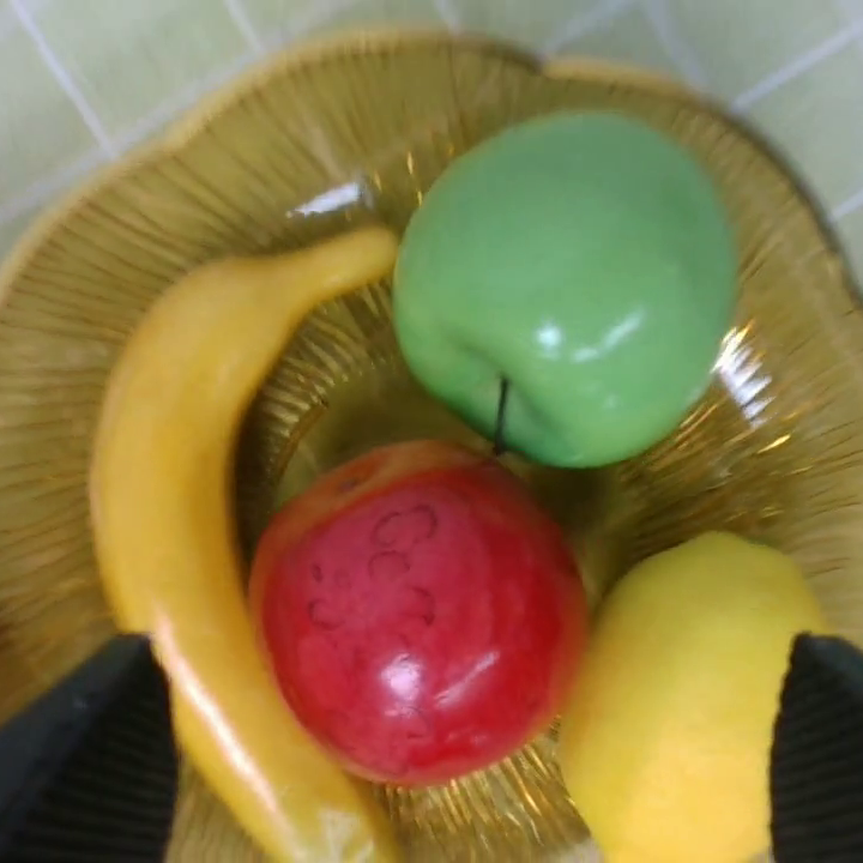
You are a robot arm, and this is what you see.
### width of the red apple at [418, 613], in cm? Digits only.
7.2

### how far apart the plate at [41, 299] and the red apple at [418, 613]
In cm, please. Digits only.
12.0

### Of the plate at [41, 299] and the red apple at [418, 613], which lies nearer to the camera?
red apple

